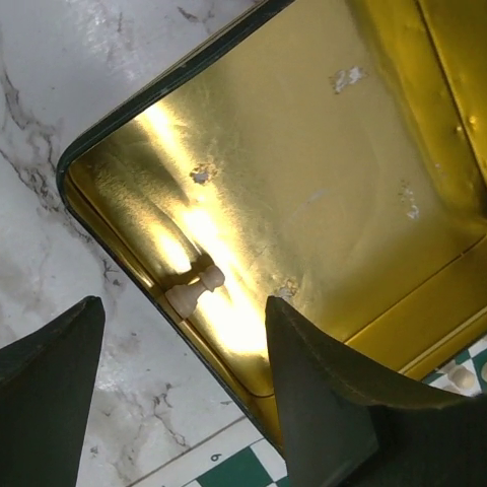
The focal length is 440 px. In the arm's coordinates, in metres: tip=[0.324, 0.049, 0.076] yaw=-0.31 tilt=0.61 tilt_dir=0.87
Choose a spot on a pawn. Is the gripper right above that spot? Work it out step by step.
Pawn: pixel (183, 294)
Where the gripper would land: (154, 252)
Error right in the picture ~ 0.011 m
Error up in the picture ~ -0.018 m
Picture right, in the arm's axes = (cos(yaw), sin(yaw)) = (cos(-0.31), sin(-0.31)) = (0.952, -0.305)
Picture up, in the arm's axes = (-sin(yaw), cos(yaw)) = (0.305, 0.952)
Move = error right * picture right + error up * picture up = 0.011 * (0.952, -0.305) + (-0.018) * (0.305, 0.952) = (0.005, -0.020) m
Goal = tip + move = (0.324, 0.049) + (0.005, -0.020) = (0.329, 0.029) m
Distance to move = sqrt(0.005**2 + (-0.020)**2) = 0.021 m
Lined up (within 0.02 m)? 0.021 >= 0.02, so no
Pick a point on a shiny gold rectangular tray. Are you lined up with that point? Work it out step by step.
Shiny gold rectangular tray: pixel (333, 159)
Where the gripper would land: (154, 252)
Error right in the picture ~ 0.087 m
Error up in the picture ~ 0.040 m
Picture right, in the arm's axes = (cos(yaw), sin(yaw)) = (cos(-0.31), sin(-0.31)) = (0.952, -0.305)
Picture up, in the arm's axes = (-sin(yaw), cos(yaw)) = (0.305, 0.952)
Move = error right * picture right + error up * picture up = 0.087 * (0.952, -0.305) + 0.040 * (0.305, 0.952) = (0.095, 0.012) m
Goal = tip + move = (0.324, 0.049) + (0.095, 0.012) = (0.419, 0.061) m
Distance to move = sqrt(0.095**2 + 0.012**2) = 0.096 m
Lined up (within 0.02 m)? 0.096 >= 0.02, so no
